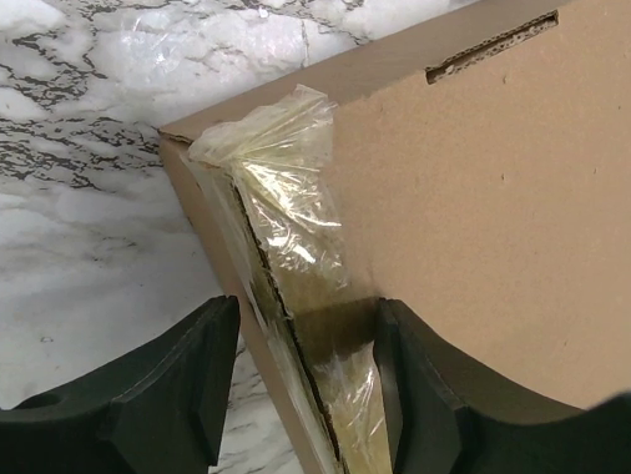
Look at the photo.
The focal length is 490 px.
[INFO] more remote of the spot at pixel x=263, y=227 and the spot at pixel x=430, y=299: The spot at pixel x=430, y=299
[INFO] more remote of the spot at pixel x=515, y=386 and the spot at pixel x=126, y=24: The spot at pixel x=126, y=24
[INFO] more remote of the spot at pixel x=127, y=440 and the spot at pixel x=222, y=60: The spot at pixel x=222, y=60
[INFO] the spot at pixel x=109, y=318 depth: 164 millimeters
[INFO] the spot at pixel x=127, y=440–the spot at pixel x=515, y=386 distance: 62 millimeters
